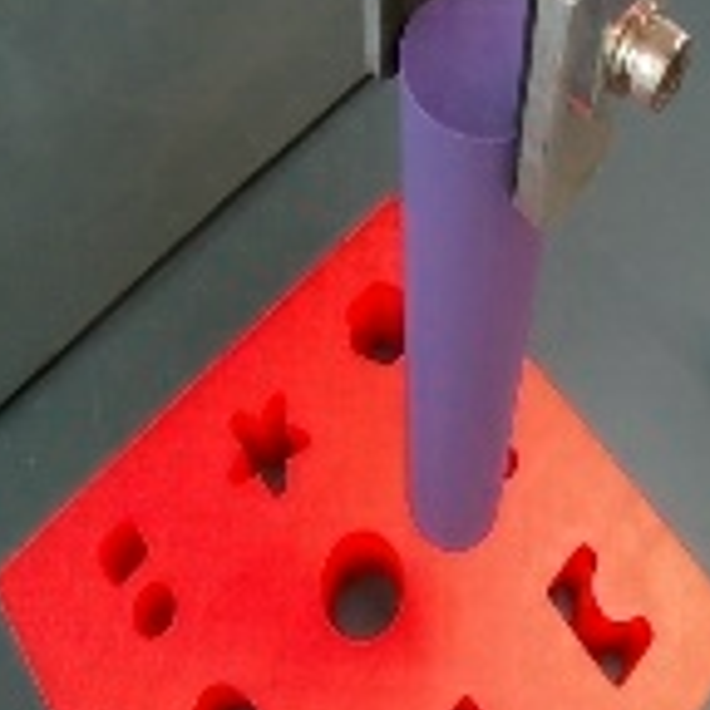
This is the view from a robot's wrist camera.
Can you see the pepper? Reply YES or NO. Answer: NO
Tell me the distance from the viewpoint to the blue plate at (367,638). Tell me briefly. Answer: I don't see a blue plate.
